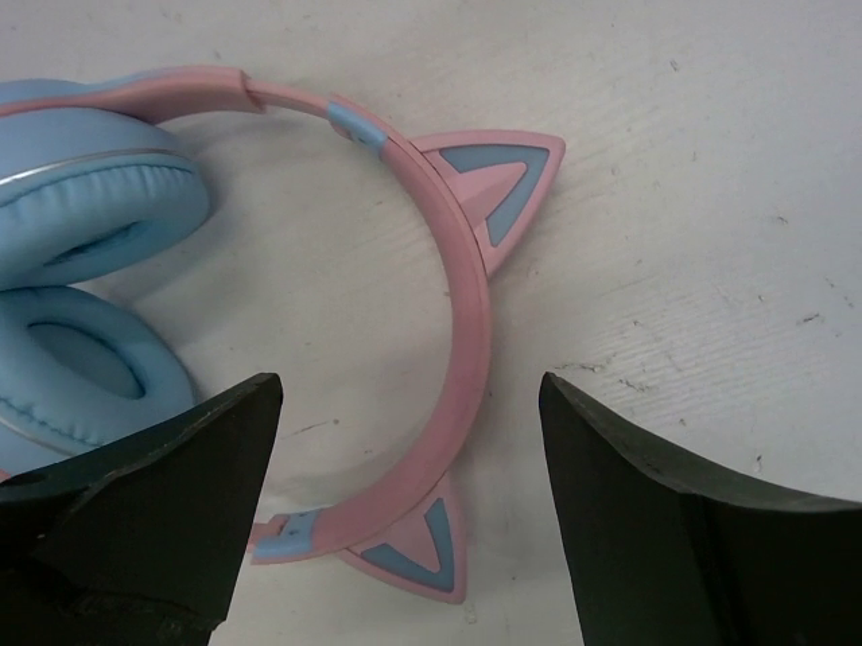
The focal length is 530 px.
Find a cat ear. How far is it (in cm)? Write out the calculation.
Pixel: (418, 555)
Edge pixels: (397, 521), (456, 602)
Apparent size = √((456 - 397)² + (602 - 521)²) = 100 px
Physical size ≈ 3.7 cm
Depth = focal length × physical size / apparent size = 530 × 3.7 / 100 = 19.6 cm
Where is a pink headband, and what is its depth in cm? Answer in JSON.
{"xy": [477, 185], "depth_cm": 17.6}
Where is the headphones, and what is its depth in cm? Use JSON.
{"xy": [103, 189], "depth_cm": 16.0}
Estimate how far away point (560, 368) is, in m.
0.20
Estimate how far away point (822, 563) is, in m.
0.05
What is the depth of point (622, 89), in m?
0.19
